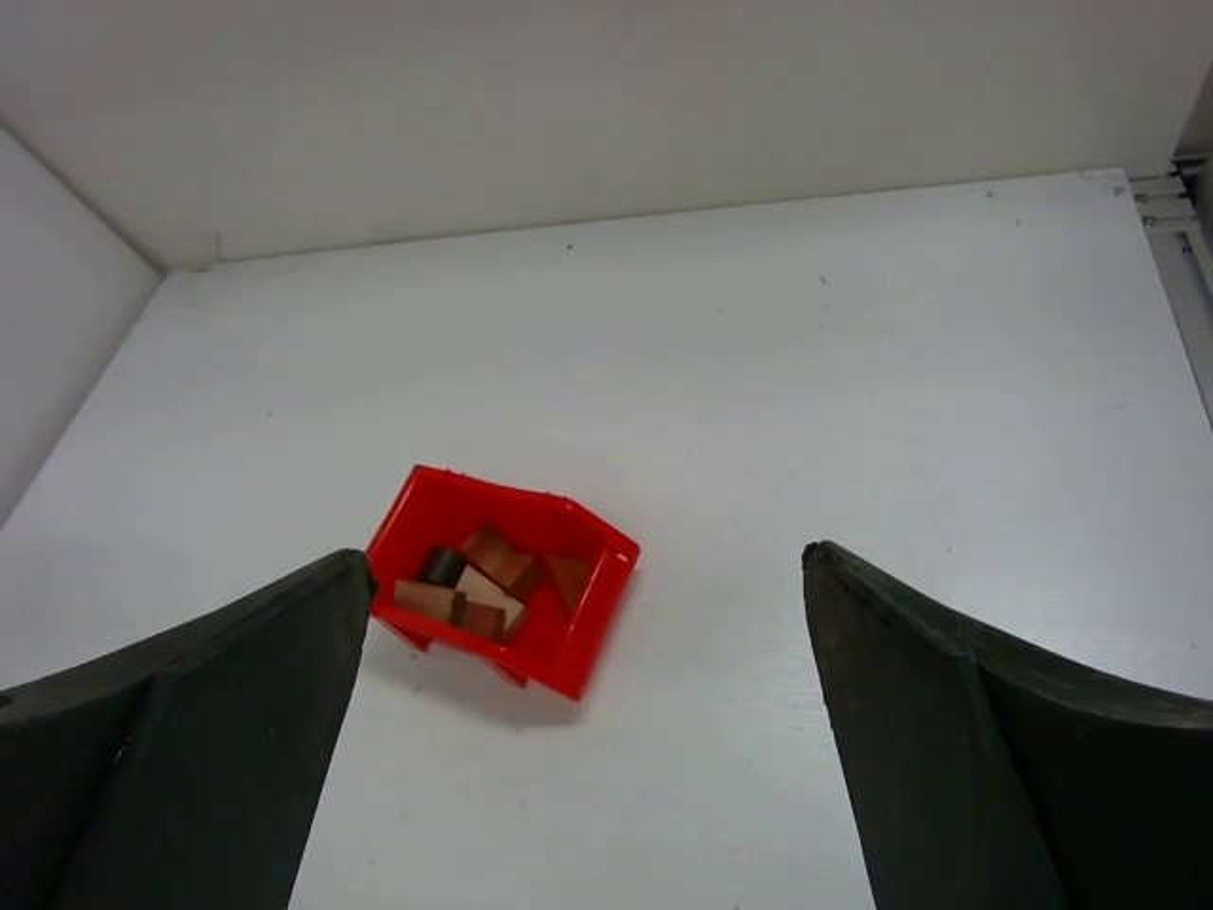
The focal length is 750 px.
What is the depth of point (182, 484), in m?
0.740
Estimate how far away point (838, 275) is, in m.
0.676
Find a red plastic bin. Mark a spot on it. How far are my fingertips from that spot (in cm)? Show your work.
Where the fingertips would meet: at (583, 557), depth ≈ 14.9 cm
Red plastic bin: at (440, 507), depth ≈ 58.3 cm
Ahead = object depth − fingertip depth = 58.3 − 14.9 = 43.4 cm
Right of the fingertips ≈ -12.6 cm
Down from the fingertips ≈ 1.7 cm
Distance = √(ahead² + right² + down²) = √(43.4² + (-12.6)² + 1.7²) = 45.2 cm
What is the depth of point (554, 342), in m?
0.719
